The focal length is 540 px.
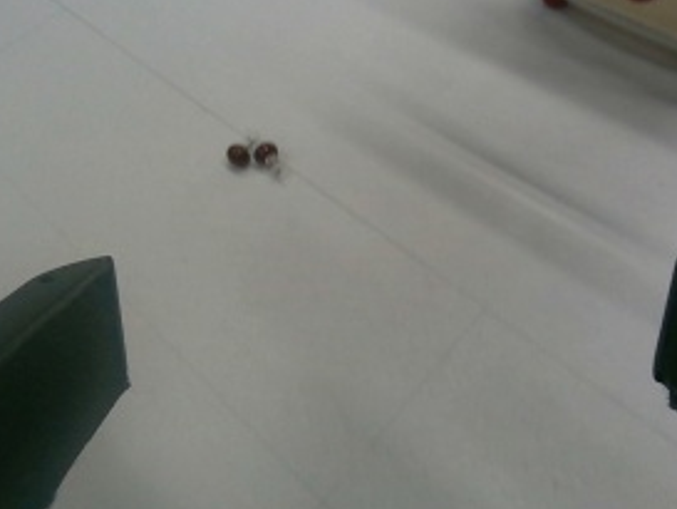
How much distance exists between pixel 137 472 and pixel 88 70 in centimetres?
21.6

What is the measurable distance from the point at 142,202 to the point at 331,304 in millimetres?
103

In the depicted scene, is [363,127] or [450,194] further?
[363,127]

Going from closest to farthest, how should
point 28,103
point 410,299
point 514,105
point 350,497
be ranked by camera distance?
1. point 350,497
2. point 410,299
3. point 514,105
4. point 28,103

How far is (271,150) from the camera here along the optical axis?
24.8cm

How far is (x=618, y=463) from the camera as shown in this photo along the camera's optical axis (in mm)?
182

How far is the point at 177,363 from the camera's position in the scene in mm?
210

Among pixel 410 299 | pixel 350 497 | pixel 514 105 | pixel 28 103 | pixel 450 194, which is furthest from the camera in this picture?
pixel 28 103

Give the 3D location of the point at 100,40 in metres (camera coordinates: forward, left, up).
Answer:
(0.305, 0.137, 0.123)

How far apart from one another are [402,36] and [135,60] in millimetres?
148

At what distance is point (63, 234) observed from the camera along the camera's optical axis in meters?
0.244

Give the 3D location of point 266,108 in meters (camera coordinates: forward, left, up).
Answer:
(0.270, 0.036, 0.074)

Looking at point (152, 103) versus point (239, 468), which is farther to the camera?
point (152, 103)

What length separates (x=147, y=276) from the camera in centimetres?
22.9

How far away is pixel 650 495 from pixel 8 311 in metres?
0.193

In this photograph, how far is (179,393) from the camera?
204 mm

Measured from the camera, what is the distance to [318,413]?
0.197 m

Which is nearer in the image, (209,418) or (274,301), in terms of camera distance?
(209,418)

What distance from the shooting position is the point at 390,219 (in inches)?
9.20

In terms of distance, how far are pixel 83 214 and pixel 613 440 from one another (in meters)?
0.236

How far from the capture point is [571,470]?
0.182m

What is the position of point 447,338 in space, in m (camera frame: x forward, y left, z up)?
(0.207, -0.042, -0.032)

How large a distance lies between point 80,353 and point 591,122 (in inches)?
9.63
